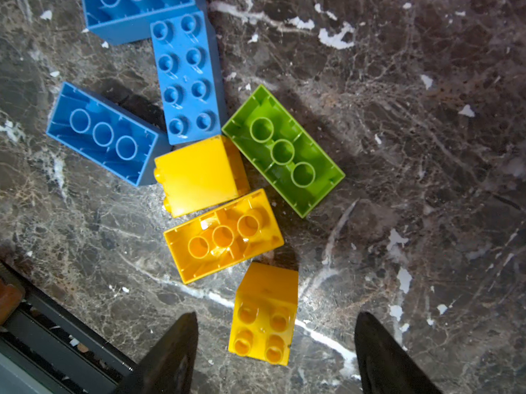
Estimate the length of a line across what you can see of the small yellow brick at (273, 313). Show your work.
Real size ≈ 3.1 cm
Opposite edges: (234, 308), (295, 317)
Size in the image = √((295 - 234)² + (317 - 308)²) = 62 px
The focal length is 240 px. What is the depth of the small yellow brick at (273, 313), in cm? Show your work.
Depth = focal length × real size / size in the image = 240 × 3.1 / 62 = 12.0 cm
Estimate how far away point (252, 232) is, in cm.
13.6
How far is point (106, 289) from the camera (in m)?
0.17
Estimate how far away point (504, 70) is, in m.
0.13
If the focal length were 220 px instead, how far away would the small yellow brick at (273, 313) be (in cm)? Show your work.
Depth = focal length × real size / size in the image = 220 × 3.1 / 62 = 11.0 cm
